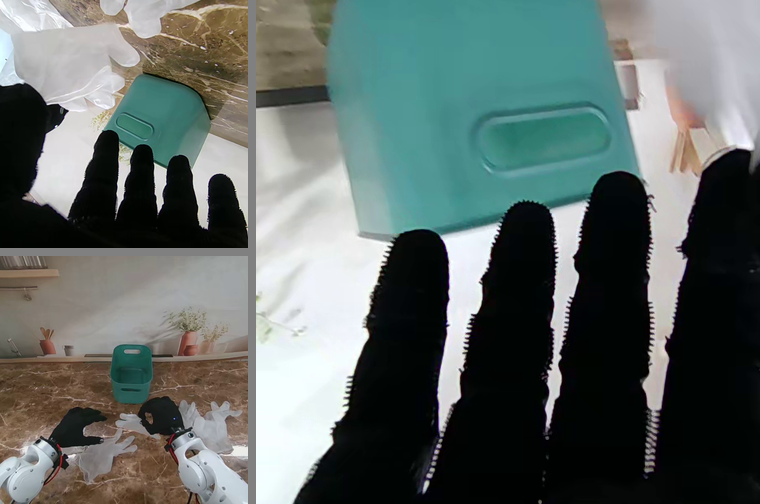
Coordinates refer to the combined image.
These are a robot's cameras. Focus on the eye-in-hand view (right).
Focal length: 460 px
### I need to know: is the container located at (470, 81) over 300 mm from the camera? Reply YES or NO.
NO.

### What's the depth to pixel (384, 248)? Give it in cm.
Approx. 58.5 cm.

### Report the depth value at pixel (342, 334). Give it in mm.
Approx. 581 mm.

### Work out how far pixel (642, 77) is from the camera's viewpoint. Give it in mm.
Approx. 682 mm.

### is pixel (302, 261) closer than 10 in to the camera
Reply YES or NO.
NO.

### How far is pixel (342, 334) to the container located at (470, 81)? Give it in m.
Approx. 0.430 m.

